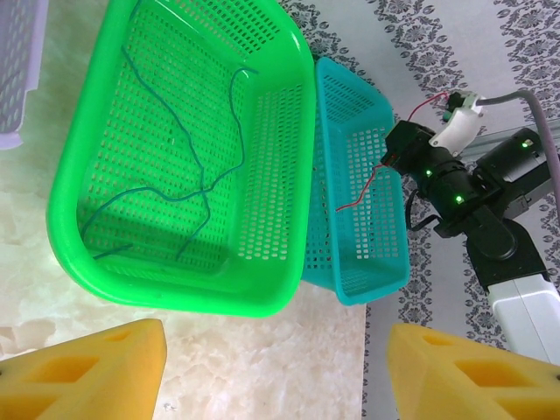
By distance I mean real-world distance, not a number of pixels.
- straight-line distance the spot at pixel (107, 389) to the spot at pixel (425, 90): 68 centimeters
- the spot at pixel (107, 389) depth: 6 centimeters
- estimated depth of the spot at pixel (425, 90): 62 centimeters
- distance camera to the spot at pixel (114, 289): 24 centimeters
